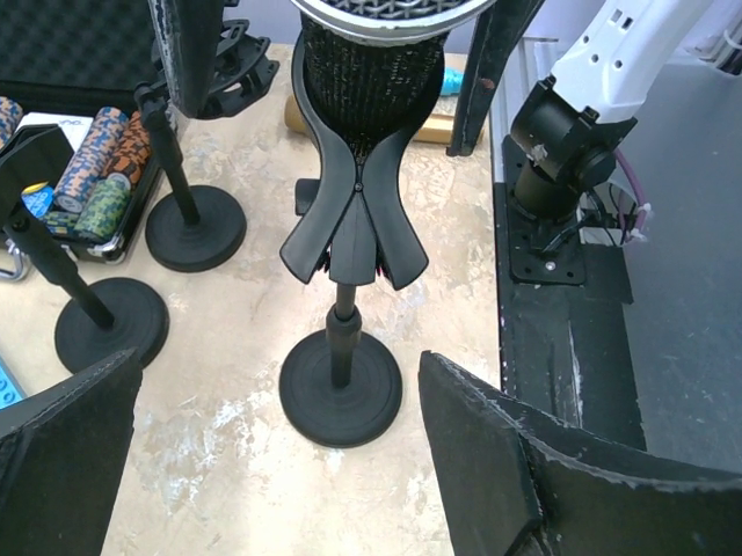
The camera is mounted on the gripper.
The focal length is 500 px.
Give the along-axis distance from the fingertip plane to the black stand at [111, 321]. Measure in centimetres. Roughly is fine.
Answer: Approx. 21 cm
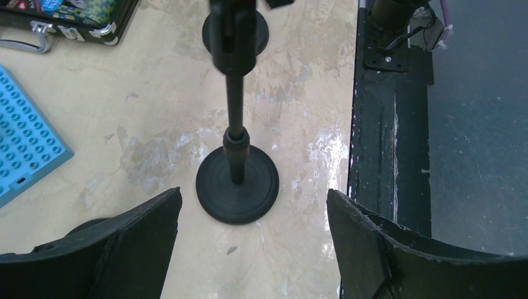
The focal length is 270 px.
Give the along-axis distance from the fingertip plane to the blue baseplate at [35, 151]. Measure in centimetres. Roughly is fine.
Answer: Approx. 15 cm
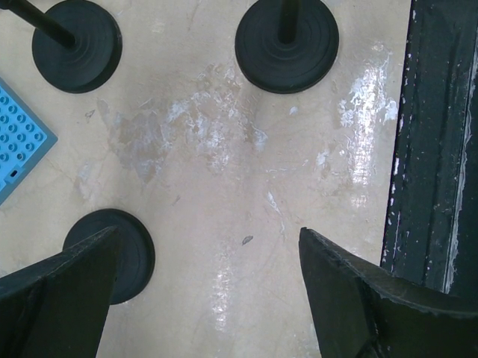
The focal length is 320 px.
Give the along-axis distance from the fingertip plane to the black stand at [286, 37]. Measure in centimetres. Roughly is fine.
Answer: Approx. 25 cm
